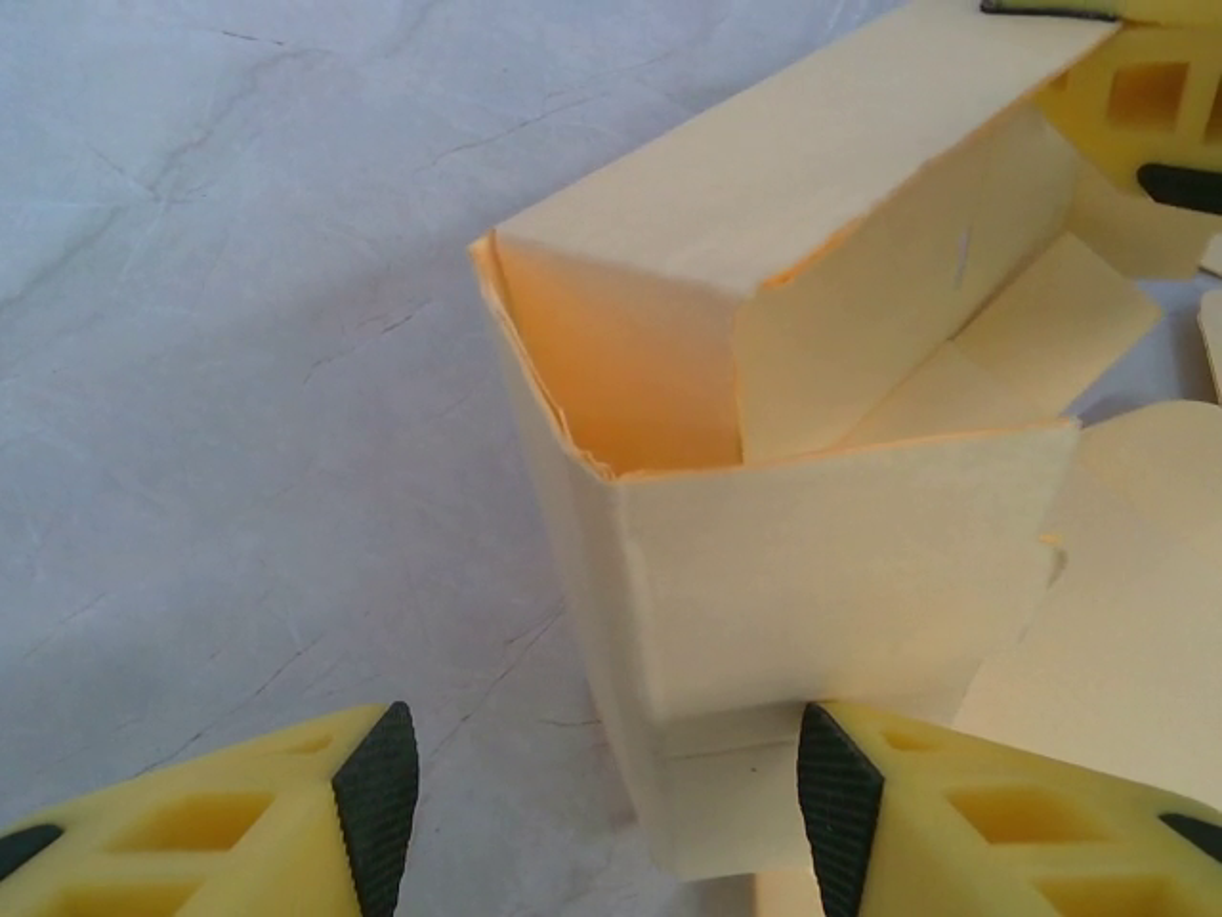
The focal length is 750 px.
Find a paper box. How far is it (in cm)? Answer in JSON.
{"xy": [808, 467], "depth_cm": 6.5}
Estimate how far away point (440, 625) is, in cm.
15.7
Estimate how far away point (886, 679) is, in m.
0.087
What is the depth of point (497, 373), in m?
0.188
